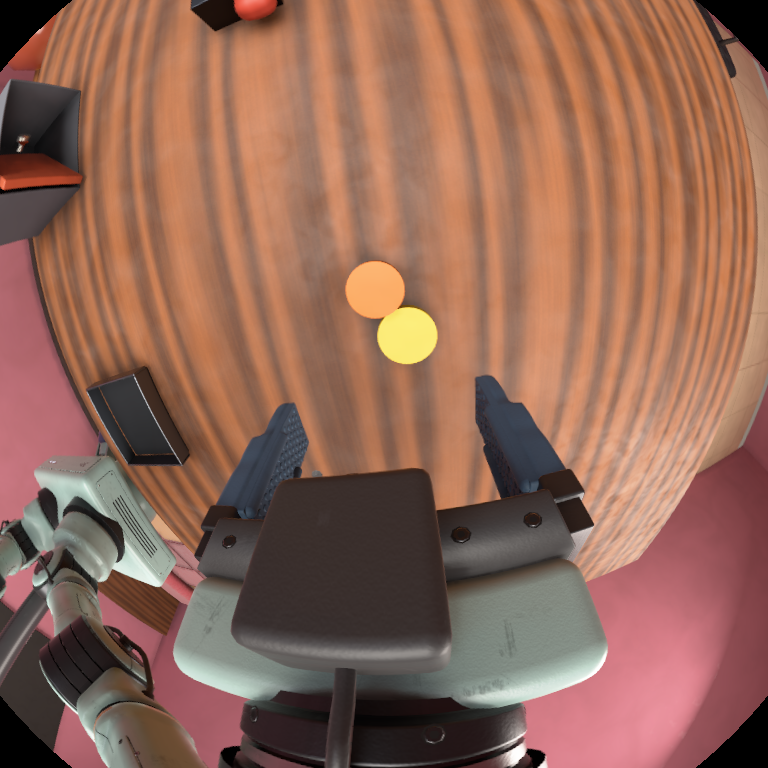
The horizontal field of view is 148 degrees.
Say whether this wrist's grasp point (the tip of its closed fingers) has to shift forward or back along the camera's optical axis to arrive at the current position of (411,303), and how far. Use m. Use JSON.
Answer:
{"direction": "forward", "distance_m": 0.076}

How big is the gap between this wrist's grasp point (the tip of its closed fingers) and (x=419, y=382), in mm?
114

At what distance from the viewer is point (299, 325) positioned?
0.243 metres

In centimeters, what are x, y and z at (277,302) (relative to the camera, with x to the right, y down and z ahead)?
(-8.9, -6.8, 23.3)

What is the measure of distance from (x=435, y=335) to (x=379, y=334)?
1.77 inches

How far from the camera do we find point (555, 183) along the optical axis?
17.9cm

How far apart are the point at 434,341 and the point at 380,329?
4.5cm

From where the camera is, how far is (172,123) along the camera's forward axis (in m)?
0.146

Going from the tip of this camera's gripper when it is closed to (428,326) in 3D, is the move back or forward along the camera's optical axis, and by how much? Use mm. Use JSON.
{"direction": "forward", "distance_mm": 74}

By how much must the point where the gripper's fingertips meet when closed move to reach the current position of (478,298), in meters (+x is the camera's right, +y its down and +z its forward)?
(0.076, -0.085, 0.072)

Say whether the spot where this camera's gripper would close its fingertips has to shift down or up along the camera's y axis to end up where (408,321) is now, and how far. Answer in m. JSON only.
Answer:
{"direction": "up", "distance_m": 0.064}

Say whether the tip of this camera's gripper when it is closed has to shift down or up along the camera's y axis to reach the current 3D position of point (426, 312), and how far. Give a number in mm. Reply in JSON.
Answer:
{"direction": "up", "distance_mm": 72}

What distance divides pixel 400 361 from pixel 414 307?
46 mm

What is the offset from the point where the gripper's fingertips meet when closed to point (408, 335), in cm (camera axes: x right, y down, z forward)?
(1.8, -5.4, 7.8)

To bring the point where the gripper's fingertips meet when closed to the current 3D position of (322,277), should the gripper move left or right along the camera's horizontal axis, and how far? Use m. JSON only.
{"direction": "left", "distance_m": 0.050}

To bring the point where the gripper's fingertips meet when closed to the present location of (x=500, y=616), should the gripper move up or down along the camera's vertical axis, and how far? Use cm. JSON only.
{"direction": "down", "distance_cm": 2.9}

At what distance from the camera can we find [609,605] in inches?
42.11

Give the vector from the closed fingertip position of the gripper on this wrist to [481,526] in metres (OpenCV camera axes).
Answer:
(0.021, 0.018, -0.096)

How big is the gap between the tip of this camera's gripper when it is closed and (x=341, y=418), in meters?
0.136

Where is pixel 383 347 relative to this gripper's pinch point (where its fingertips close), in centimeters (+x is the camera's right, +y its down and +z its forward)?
(-0.2, -4.5, 8.3)
